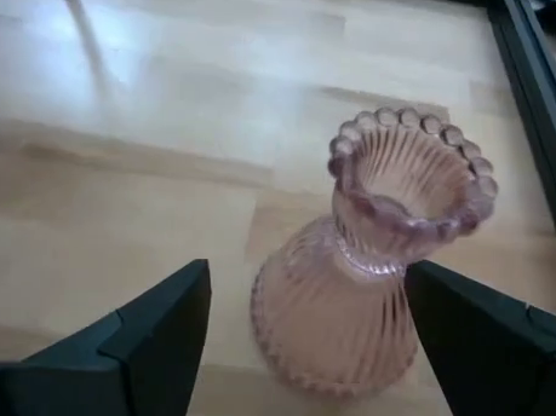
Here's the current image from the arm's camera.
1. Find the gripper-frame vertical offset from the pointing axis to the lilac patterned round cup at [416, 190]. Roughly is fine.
Up: 25 millimetres.
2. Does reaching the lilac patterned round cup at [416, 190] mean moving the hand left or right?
Right.
